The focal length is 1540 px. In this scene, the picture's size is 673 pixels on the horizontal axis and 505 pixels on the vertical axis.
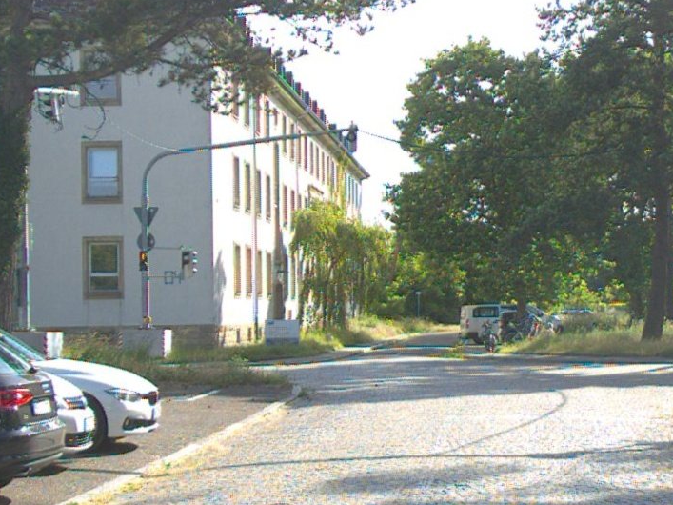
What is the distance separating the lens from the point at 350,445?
18294 millimetres

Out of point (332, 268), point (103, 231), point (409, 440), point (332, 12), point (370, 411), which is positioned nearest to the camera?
point (409, 440)

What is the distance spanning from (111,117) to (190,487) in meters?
46.4

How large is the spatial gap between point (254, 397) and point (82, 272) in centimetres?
3252

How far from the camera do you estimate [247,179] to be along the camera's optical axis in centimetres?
6807

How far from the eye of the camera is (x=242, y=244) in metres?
65.7

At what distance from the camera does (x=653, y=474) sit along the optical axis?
47.5ft

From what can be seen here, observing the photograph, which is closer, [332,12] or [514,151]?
[332,12]

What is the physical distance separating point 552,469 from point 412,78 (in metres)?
54.4

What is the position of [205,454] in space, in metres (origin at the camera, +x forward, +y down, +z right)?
(19.03, 2.35, -1.59)

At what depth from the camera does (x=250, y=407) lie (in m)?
26.4

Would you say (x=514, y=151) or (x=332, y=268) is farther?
(x=332, y=268)

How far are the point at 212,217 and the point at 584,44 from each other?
15.5m

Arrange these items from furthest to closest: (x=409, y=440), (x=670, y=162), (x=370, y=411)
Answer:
1. (x=670, y=162)
2. (x=370, y=411)
3. (x=409, y=440)

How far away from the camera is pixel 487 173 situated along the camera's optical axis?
6570 cm

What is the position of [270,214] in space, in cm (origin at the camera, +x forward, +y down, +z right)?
(7438, -169, -306)

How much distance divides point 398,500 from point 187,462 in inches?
222

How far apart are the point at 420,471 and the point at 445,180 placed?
167 feet

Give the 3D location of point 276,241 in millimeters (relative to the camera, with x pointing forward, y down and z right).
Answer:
(75529, -505, -2880)

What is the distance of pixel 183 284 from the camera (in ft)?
195

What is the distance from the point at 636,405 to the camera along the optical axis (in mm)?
24919

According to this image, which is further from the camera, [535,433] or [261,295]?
[261,295]

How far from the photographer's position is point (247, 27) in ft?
97.6
